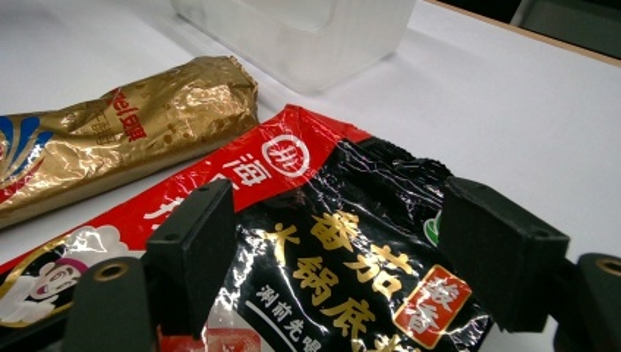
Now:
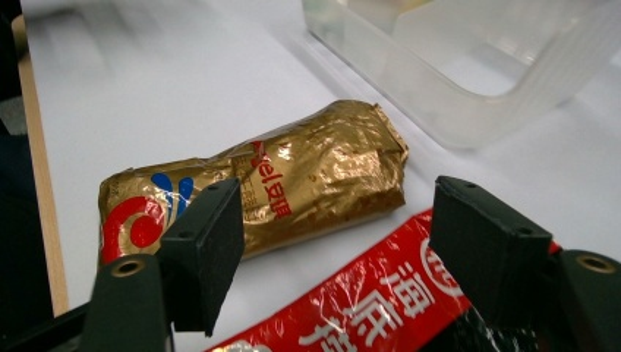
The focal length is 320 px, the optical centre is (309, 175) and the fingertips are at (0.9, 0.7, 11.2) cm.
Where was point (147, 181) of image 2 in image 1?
out of view
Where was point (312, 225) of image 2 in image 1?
[169, 146]
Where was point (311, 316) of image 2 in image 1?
[158, 198]
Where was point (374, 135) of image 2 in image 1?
[226, 74]
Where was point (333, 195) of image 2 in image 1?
[187, 120]
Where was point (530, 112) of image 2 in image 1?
[359, 57]
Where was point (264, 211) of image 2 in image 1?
[118, 136]
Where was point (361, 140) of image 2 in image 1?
[213, 78]
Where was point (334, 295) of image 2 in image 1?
[182, 182]
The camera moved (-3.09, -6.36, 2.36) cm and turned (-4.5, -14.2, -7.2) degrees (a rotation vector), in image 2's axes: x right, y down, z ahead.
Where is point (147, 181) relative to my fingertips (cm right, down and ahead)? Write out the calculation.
Match in image 1: out of view, so can't triangulate
Depth by eye ≈ 17.5 cm
Right of the camera = (x - centre x) * depth / focal length = (147 - 309) * 17.5 / 320 = -8.9 cm
Down from the camera = (y - centre y) * depth / focal length = (181 - 175) * 17.5 / 320 = 0.3 cm
From the fingertips = (right, down, depth) - fingertips = (-8.9, 0.3, 17.5) - (0.9, 0.7, 11.2) = (-9.8, -0.4, 6.3) cm
Between the fingers? no
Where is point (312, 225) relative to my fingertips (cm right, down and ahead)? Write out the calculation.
Match in image 1: (169, 146)
Lens distortion: small
Corrected for the turn = (169, 146) rotated by (4.5, 14.2, 7.2) degrees = (261, 112)
Shift in y = 112 - 225 = -113 px
Pixels from centre = 112 - 175 = -63 px
Depth = (focal length * move down - pixels from centre * move ahead) / shift = (320 * (-6.36) - (-63) * 2.36) / (-113) = (-2035.2 - (-148.68)) / (-113) = -1886.52 / (-113) = 16.7 cm
Right of the camera = (x - centre x) * depth / focal length = (312 - 309) * 16.7 / 320 = 0.2 cm
Down from the camera = (y - centre y) * depth / focal length = (225 - 175) * 16.7 / 320 = 2.6 cm
From the fingertips = (right, down, depth) - fingertips = (0.2, 2.6, 16.7) - (0.9, 0.7, 11.2) = (-0.7, 1.9, 5.5) cm
Between the fingers? no
